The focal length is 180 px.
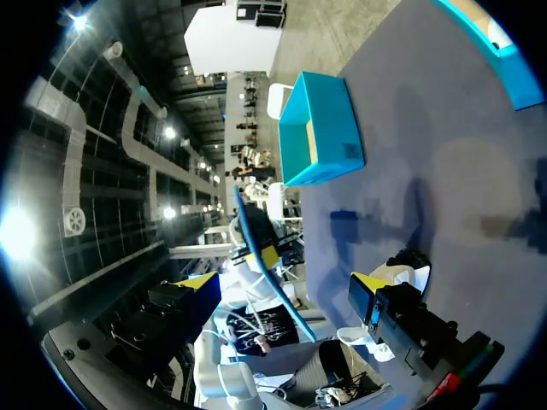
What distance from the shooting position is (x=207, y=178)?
740.6 centimetres

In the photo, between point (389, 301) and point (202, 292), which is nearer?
point (389, 301)

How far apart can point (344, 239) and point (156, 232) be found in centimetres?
718.6

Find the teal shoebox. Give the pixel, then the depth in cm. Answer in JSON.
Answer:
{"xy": [320, 127], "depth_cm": 40.3}

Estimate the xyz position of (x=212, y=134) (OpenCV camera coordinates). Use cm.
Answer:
(-334.1, -346.1, 724.3)

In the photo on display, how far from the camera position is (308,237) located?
92.8 centimetres

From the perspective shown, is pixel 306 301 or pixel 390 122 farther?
pixel 306 301

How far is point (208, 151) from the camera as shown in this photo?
725.7 centimetres

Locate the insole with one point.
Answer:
(257, 256)

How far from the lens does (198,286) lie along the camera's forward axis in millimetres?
83

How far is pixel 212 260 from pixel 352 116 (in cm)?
721.6

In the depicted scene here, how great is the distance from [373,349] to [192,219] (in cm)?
796.8

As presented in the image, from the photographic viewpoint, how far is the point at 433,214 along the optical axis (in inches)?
9.58

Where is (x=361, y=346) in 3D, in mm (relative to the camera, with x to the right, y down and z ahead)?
(260, 469, 446)

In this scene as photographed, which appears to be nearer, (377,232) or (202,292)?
(202,292)

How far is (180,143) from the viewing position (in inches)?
266.60

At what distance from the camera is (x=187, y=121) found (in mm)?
6837

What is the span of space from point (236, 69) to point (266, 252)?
252.25 inches

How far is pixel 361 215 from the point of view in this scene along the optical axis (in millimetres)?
474
